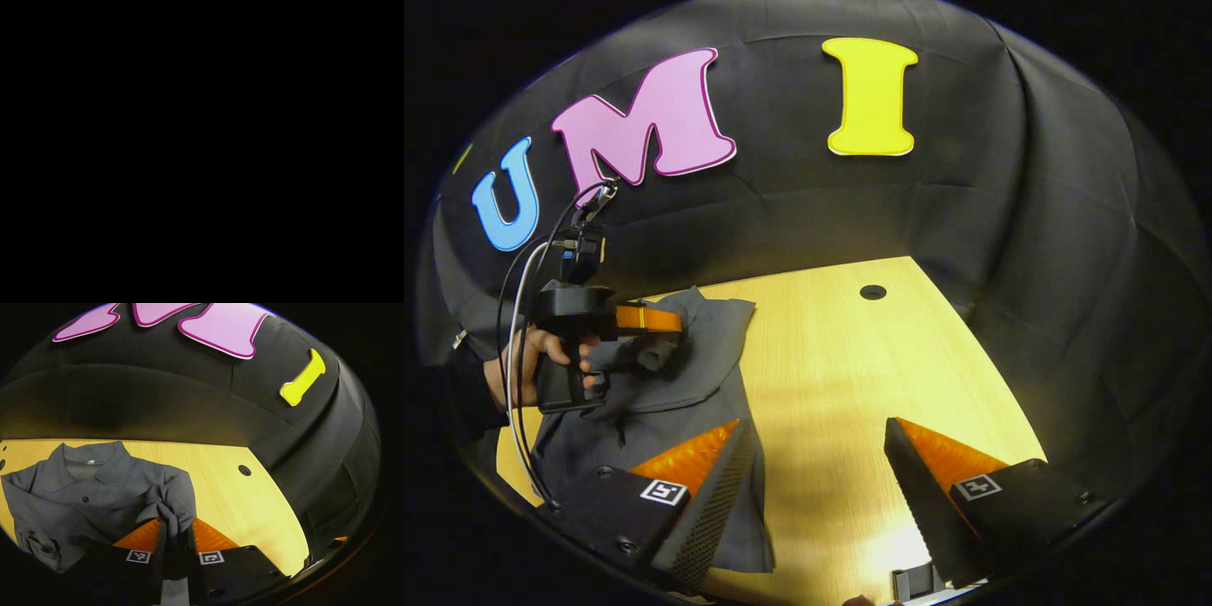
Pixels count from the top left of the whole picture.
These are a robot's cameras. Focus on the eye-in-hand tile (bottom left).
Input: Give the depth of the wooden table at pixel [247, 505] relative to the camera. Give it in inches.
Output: ~12.5 in
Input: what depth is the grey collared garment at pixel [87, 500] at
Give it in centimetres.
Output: ~16.2 cm
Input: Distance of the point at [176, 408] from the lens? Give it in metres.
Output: ~0.263 m
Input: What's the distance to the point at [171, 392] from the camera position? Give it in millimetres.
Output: ~218 mm
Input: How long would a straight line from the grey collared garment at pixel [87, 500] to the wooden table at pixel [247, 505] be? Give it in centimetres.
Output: ~36.5 cm
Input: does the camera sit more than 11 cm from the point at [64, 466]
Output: Yes
